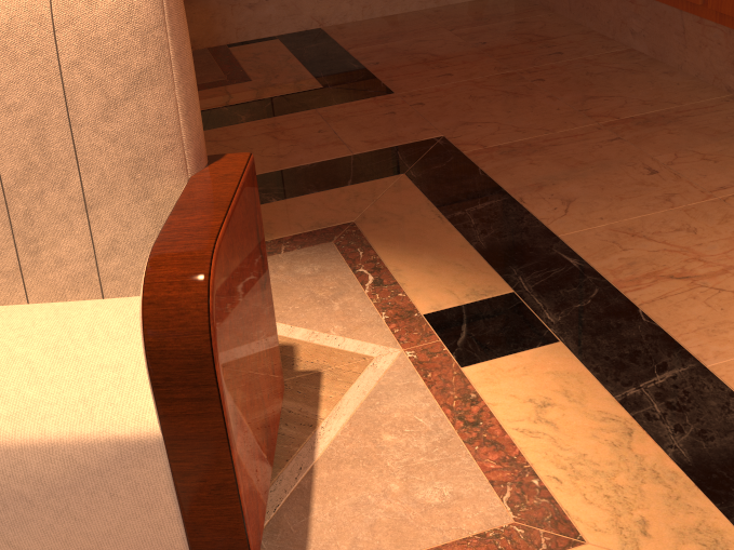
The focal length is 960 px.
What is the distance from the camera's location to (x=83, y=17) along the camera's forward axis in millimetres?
1603

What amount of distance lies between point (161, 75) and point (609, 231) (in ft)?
4.64

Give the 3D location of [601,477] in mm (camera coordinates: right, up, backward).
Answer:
(435, -374, -1806)

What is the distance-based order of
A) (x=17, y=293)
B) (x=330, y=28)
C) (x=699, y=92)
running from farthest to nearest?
(x=330, y=28), (x=699, y=92), (x=17, y=293)

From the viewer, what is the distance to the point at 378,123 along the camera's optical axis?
3.45 metres

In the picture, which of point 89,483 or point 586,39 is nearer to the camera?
point 89,483

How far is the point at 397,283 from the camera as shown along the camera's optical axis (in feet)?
8.10

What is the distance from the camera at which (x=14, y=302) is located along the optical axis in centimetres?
180

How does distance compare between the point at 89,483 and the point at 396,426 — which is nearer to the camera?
the point at 89,483

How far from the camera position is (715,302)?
2.27 meters

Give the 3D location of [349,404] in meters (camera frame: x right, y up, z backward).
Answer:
(-0.04, -0.28, -2.05)

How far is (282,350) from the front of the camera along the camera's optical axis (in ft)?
7.38

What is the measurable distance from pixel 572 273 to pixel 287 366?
30.4 inches

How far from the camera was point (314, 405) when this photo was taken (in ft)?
6.77

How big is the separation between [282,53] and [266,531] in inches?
116

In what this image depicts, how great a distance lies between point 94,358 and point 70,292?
0.24m

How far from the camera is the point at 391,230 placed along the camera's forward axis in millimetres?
2725

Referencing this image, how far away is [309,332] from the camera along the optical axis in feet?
7.57

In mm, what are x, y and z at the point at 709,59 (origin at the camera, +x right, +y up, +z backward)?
(1245, 782, -3477)

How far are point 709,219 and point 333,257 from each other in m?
1.03

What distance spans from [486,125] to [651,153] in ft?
1.94

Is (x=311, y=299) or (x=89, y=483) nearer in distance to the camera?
(x=89, y=483)

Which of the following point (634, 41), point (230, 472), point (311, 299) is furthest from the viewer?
point (634, 41)
